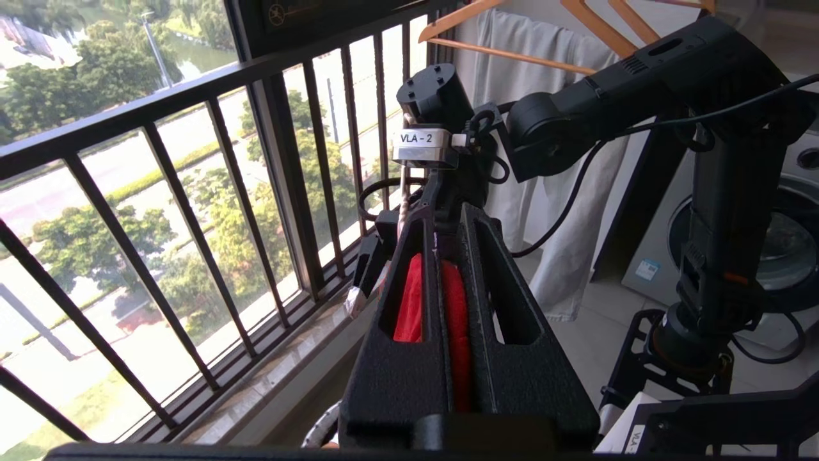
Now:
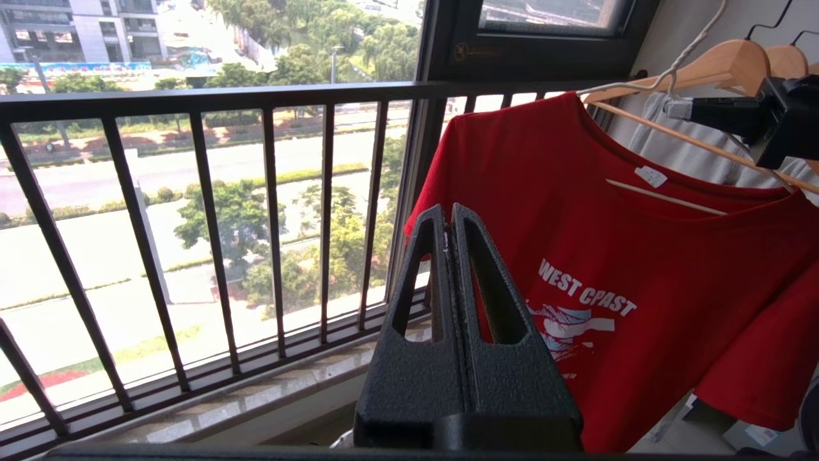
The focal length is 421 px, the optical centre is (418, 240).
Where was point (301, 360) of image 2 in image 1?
[238, 382]
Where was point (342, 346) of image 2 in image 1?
[275, 350]
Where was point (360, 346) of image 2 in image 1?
[292, 341]
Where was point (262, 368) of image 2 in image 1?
[199, 409]
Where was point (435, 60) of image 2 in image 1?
[251, 34]
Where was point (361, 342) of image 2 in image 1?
[293, 338]
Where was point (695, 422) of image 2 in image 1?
[600, 280]
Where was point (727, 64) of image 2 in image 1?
out of view
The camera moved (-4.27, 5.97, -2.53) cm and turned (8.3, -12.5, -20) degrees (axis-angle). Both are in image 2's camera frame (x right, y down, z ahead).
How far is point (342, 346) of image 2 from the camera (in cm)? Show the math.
In image 1: (275, 350)
Lens distortion: small
With the camera's turn undone = (275, 350) rotated by (-8.3, 12.5, 20) degrees = (328, 368)
Shift in y = 368 − 346 = 22 px
Pixels from centre = 368 − 240 = 128 px
Depth = (focal length × move down − pixels from centre × move ahead) / shift = (421 × 5.97 − 128 × (-2.53)) / 22 = (2513.37 − (-323.84)) / 22 = 2837.21 / 22 = 129.0 cm
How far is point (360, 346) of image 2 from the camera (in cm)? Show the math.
In image 1: (292, 341)
Lens distortion: small
With the camera's turn undone = (292, 341) rotated by (-8.3, 12.5, 20) degrees = (346, 367)
Shift in y = 367 − 346 = 21 px
Pixels from centre = 367 − 240 = 127 px
Depth = (focal length × move down − pixels from centre × move ahead) / shift = (421 × 5.97 − 127 × (-2.53)) / 21 = (2513.37 − (-321.31)) / 21 = 2834.68 / 21 = 135.0 cm
